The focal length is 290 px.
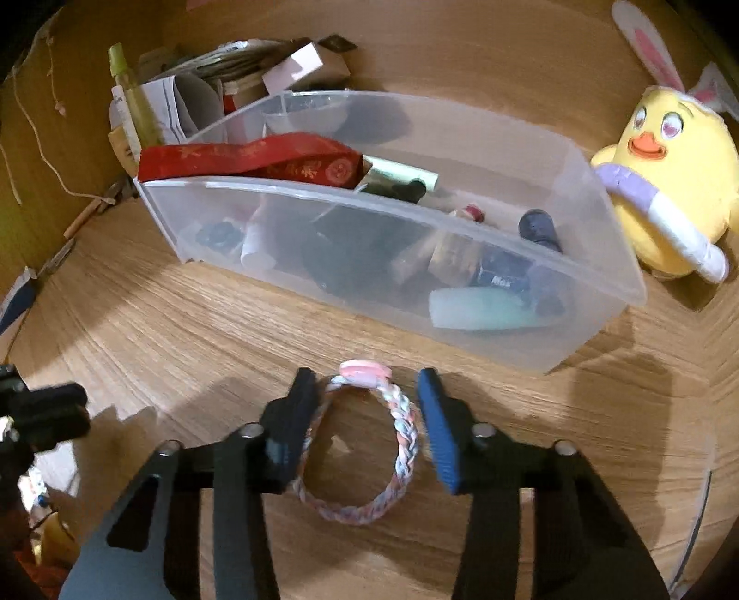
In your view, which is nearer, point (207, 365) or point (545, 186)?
point (207, 365)

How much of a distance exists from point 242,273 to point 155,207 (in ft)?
0.25

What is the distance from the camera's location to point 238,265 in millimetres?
163

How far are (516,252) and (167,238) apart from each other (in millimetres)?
207

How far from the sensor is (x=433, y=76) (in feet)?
0.76

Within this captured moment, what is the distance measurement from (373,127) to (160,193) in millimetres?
172

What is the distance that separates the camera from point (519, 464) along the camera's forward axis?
2.41 inches

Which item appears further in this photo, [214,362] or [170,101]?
[170,101]

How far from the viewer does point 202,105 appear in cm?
21.0

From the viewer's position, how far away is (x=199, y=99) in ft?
0.66

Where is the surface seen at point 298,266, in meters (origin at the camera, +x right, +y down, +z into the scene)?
(-0.032, -0.019, 0.136)

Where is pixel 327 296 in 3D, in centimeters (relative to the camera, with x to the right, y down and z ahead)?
(-1.9, -0.5, 14.9)

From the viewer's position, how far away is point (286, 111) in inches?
8.51

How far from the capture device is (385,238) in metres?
0.10

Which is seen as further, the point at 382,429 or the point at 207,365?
the point at 207,365

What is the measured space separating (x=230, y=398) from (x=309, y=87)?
30.7 cm

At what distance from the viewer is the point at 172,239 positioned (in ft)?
0.54
